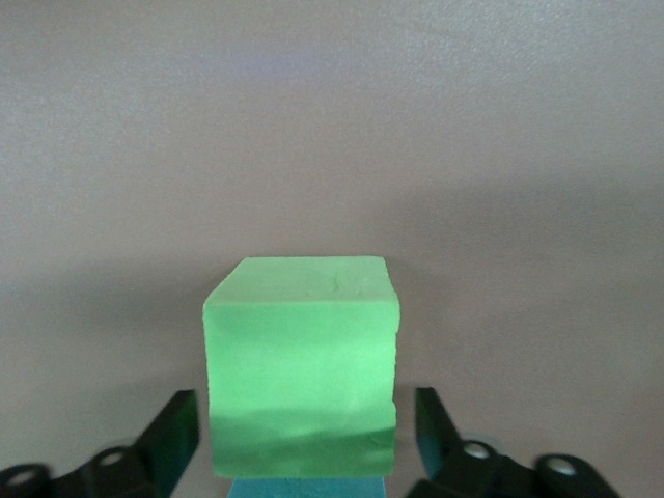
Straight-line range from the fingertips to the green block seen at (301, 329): 2 inches.
